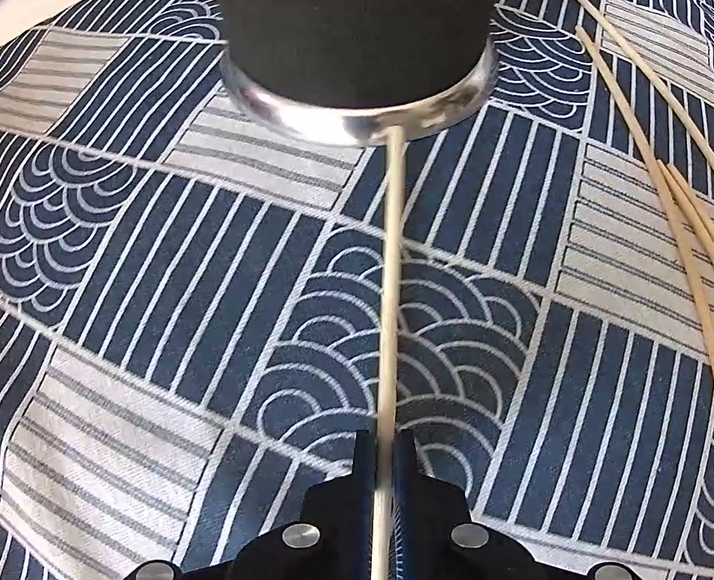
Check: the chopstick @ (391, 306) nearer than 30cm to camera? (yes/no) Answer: Yes
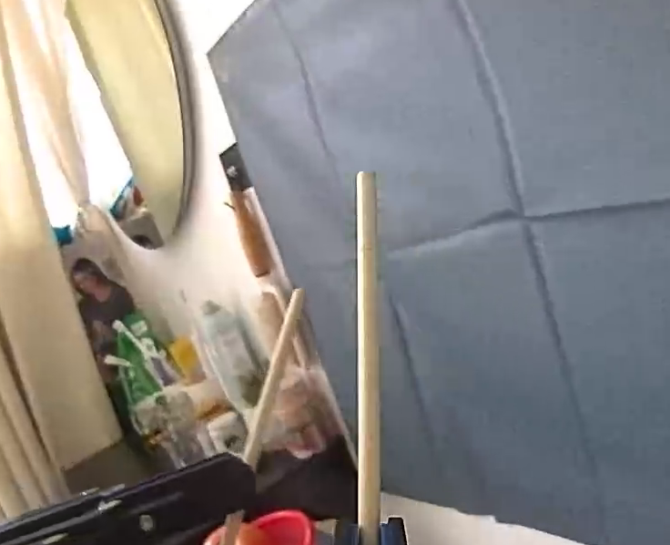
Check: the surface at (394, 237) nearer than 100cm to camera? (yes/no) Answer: Yes
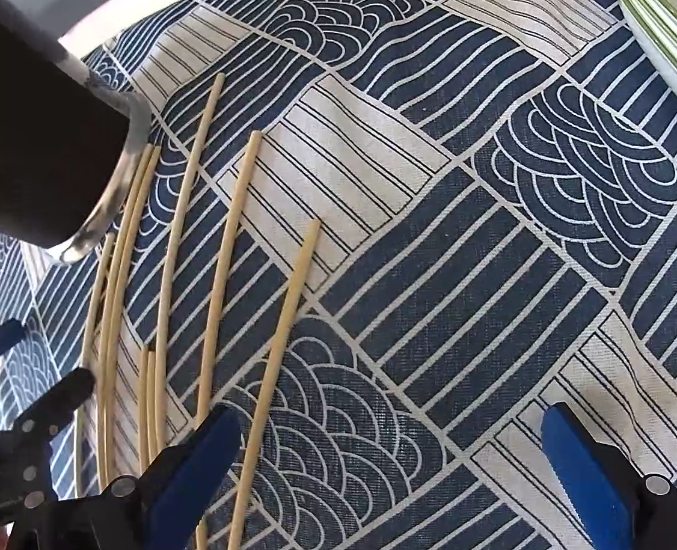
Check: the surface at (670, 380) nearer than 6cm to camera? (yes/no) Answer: No
